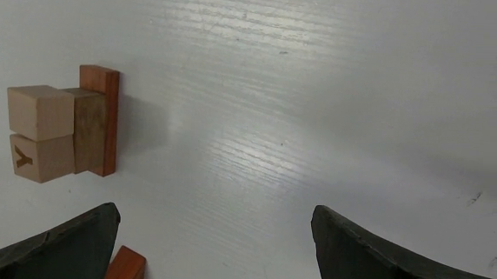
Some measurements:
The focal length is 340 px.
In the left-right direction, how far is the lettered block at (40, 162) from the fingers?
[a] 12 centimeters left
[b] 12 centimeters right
[a]
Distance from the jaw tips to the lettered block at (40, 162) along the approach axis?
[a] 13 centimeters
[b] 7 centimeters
[b]
